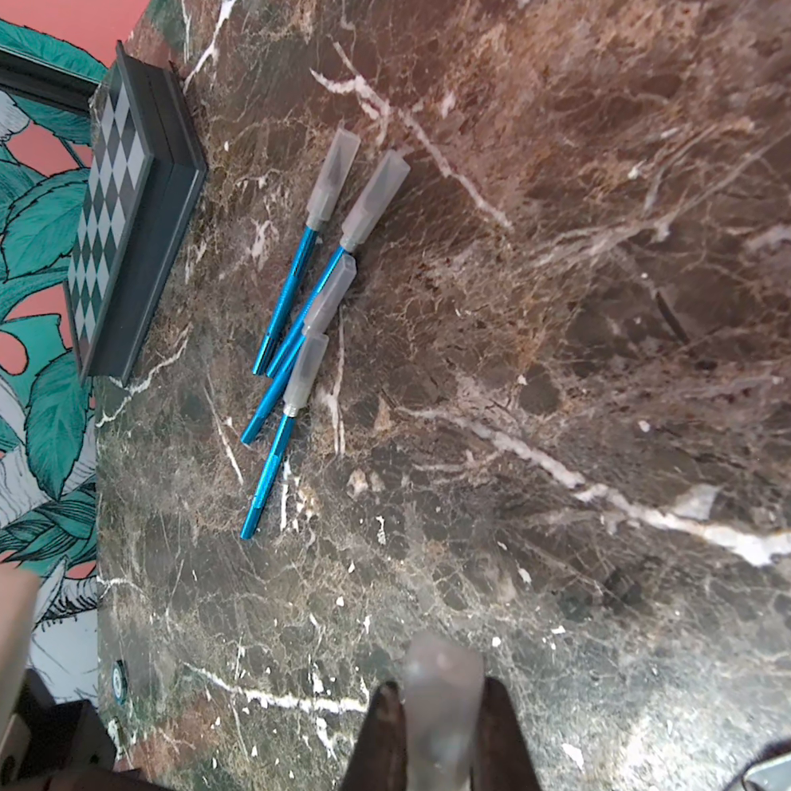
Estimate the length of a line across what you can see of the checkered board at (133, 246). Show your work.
Real size: about 25.2 cm
Edges: (116, 376), (158, 69)
Size in pixels = sqrt((158 - 116)^2 + (376 - 69)^2) = 310 px
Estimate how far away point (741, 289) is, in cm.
14.2
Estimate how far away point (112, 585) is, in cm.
57.0
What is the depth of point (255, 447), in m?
0.337
